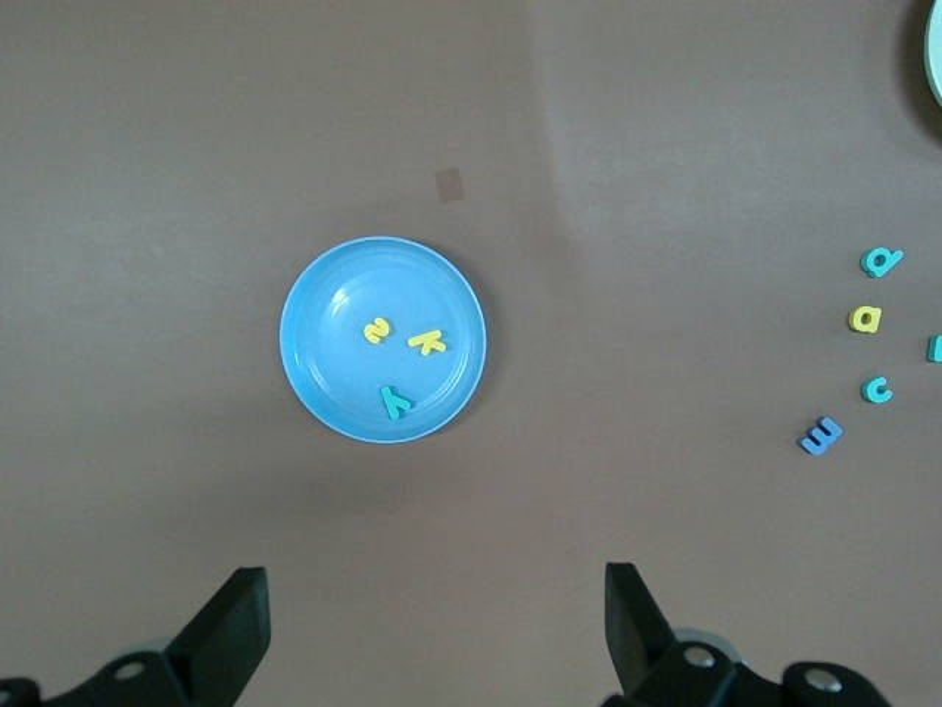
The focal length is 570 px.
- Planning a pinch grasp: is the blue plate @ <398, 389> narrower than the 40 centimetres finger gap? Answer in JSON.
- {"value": true}
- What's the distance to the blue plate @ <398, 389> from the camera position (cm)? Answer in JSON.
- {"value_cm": 56.8}
